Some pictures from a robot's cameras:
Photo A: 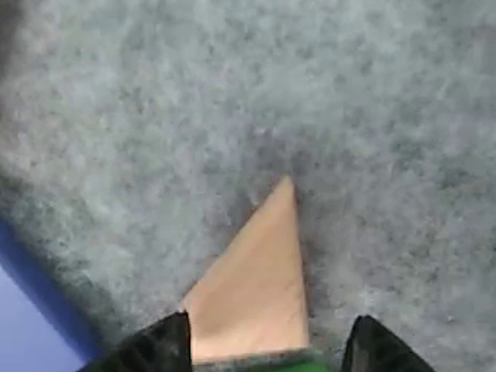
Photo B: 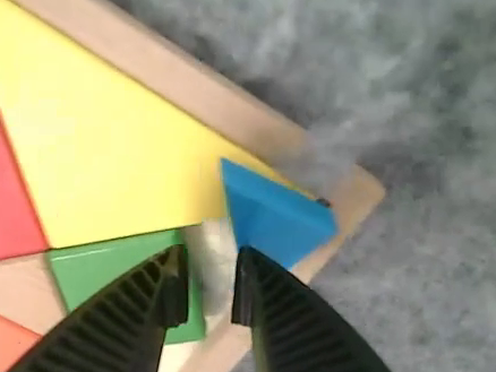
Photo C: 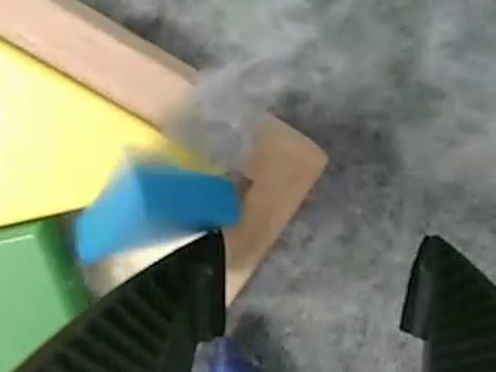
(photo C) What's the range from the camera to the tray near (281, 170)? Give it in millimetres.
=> I'd say 121 millimetres.
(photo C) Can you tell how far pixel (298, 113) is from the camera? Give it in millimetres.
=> Maybe 125 millimetres.
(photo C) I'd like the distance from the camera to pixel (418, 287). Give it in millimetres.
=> Roughly 113 millimetres from the viewpoint.
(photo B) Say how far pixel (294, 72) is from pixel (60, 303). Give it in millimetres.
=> I get 87 millimetres.
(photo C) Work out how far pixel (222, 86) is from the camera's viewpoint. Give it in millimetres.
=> 116 millimetres, roughly.
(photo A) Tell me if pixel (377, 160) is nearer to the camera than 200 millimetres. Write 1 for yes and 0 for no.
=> 1
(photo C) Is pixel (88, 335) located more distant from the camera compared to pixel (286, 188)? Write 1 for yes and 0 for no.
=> 0
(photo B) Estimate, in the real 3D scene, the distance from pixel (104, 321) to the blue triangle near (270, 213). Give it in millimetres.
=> They're about 46 millimetres apart.
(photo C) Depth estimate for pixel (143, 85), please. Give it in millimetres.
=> About 115 millimetres from the camera.
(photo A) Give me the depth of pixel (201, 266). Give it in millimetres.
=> Approximately 130 millimetres.
